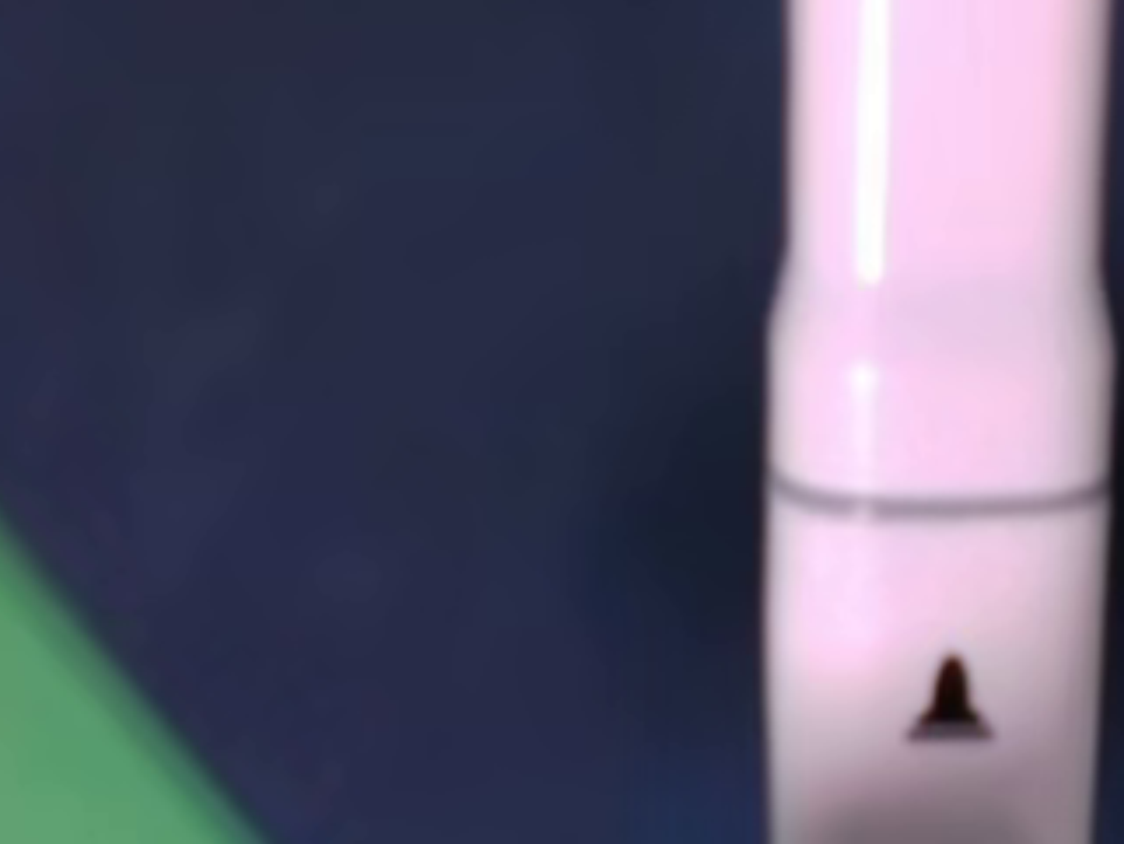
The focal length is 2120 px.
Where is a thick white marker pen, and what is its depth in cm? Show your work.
Pixel: (936, 327)
Endpoints: (767, 567), (1103, 573)
Size in pixels = √((1103 − 767)² + (573 − 567)²) = 336 px
Real size ≈ 1.6 cm
Distance = focal length × real size ÷ size in pixels = 2120 × 1.6 ÷ 336 = 10.1 cm
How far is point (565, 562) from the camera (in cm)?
21.4
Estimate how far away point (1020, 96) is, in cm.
9.2
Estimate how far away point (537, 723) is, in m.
0.219
